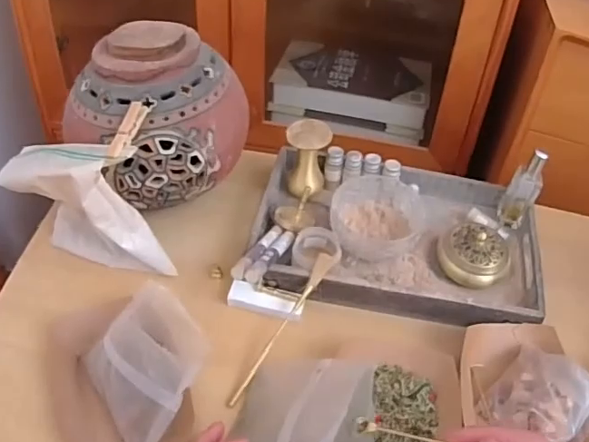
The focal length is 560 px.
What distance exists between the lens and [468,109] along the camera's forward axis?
0.82 metres

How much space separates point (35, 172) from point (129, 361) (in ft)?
0.66

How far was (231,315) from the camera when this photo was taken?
0.54 meters

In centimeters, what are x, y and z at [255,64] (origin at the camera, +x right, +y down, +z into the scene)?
(-6.3, -24.3, 84.3)

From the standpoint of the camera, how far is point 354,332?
0.52 meters

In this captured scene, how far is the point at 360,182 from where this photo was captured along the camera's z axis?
24.74 inches

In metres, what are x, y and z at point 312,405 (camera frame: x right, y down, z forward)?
(0.013, 0.143, 0.417)

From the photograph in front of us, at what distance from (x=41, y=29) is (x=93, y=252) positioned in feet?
1.65

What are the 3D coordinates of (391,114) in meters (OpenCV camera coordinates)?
(0.161, -0.180, 0.915)

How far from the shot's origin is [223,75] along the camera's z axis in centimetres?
57.8

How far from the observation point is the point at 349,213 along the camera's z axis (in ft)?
2.00

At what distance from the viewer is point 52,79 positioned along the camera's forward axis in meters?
0.90

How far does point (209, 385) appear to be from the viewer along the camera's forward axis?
500 mm

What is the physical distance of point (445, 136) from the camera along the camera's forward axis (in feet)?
2.84

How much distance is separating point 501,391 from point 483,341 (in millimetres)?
60
